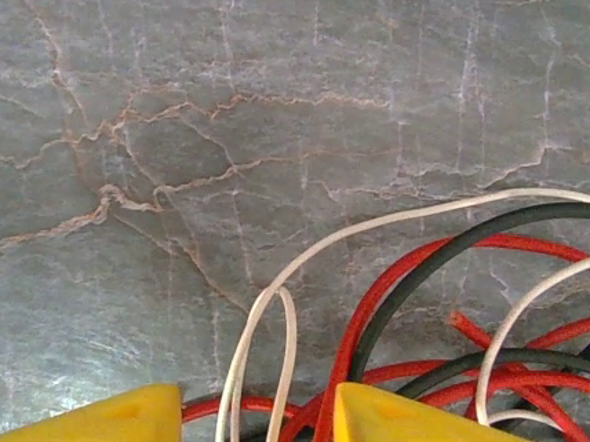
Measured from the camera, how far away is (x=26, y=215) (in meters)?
0.120

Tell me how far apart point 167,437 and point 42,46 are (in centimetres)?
8.7

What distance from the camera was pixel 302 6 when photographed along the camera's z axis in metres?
0.121

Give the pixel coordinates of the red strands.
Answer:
[507,241]

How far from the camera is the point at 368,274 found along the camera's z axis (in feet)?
0.443

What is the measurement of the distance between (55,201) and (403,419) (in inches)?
3.47

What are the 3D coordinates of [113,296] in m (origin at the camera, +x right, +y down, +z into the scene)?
(-0.043, 0.018, 0.126)

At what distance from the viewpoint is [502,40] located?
0.426 feet

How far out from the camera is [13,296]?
12.2 cm

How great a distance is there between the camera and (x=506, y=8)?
0.129 metres

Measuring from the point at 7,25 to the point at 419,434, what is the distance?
0.372 feet

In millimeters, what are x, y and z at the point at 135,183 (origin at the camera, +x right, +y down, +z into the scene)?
(-37, -9, 122)

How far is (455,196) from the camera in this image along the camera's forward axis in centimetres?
13.5

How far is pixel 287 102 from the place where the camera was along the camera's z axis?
12.5 cm

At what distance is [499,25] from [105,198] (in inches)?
3.98
